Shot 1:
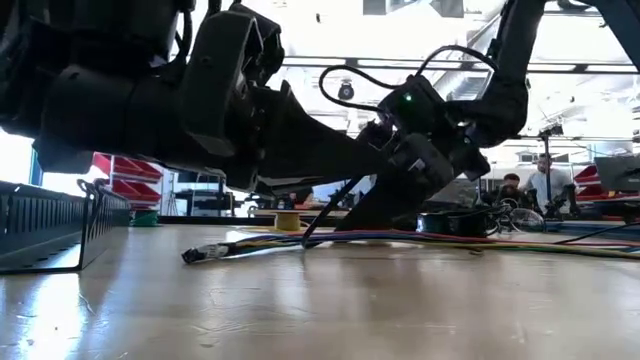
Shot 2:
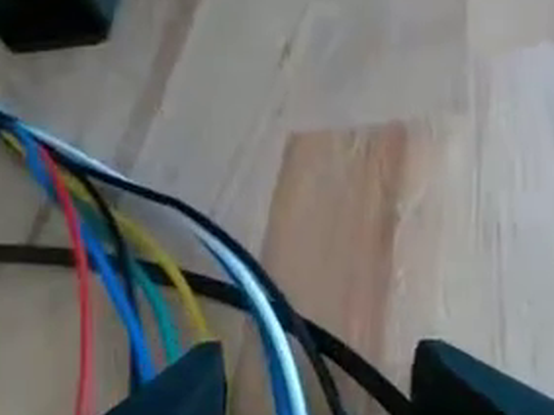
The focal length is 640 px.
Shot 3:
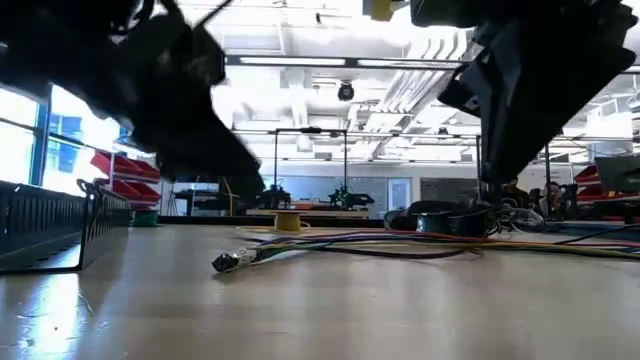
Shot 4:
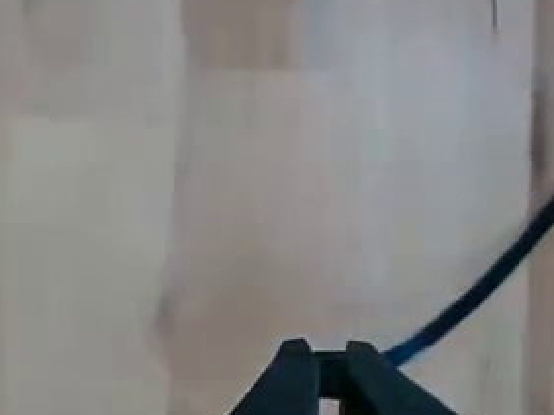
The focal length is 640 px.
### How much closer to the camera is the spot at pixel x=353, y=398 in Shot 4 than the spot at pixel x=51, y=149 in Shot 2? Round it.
8 cm

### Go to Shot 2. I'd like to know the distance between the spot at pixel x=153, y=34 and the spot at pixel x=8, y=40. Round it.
6 cm

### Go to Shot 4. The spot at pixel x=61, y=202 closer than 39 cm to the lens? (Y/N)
Y

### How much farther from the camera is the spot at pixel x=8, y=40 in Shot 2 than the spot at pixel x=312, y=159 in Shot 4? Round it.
5 cm

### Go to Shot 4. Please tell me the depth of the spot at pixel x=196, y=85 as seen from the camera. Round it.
16 cm

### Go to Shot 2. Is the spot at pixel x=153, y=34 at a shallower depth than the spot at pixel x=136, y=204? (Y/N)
N

